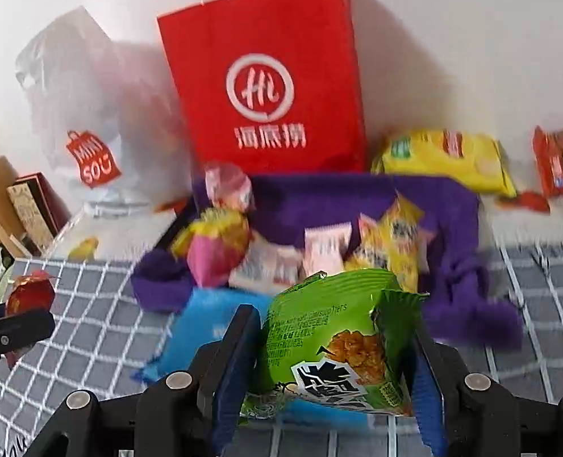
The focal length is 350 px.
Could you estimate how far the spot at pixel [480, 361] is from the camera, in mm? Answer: 235 mm
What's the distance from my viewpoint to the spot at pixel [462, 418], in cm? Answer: 6.3 cm
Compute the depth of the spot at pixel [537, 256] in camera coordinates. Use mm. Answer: 288 mm
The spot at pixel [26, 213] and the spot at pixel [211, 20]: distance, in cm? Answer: 77.2 cm
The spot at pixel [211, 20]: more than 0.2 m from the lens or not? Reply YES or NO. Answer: YES
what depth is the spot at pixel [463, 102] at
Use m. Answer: 0.427 m
